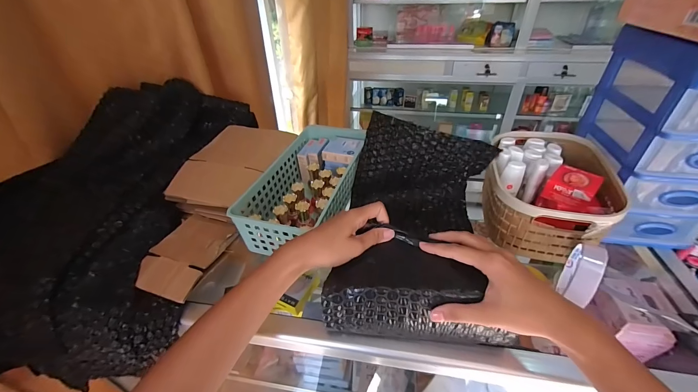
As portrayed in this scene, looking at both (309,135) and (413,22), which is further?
(413,22)

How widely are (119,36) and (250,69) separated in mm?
291

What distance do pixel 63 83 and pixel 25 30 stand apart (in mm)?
87

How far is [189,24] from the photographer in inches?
22.61

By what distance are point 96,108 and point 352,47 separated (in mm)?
1446

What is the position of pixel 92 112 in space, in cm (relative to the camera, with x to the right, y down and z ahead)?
(-46.6, -15.2, 53.7)

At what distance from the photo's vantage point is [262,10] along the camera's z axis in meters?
1.07

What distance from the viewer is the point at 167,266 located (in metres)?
0.42

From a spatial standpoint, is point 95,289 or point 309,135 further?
point 309,135

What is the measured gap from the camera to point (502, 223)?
426mm

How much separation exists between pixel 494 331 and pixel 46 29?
2.429 feet

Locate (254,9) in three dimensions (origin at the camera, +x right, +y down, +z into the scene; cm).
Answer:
(-22.9, -45.5, 72.1)

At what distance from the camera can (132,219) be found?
1.499ft

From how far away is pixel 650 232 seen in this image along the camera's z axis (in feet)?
1.41

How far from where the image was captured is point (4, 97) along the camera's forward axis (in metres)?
0.40

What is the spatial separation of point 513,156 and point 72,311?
671mm

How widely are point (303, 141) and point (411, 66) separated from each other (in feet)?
4.79

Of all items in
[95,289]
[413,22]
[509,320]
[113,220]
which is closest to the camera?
[509,320]

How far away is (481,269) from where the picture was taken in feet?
0.99

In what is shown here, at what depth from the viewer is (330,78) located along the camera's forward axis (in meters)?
1.52

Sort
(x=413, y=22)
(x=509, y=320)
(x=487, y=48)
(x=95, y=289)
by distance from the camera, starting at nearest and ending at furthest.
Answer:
(x=509, y=320) → (x=95, y=289) → (x=487, y=48) → (x=413, y=22)

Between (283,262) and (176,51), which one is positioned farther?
(176,51)

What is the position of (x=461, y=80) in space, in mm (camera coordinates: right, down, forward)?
(600, -618, 1581)
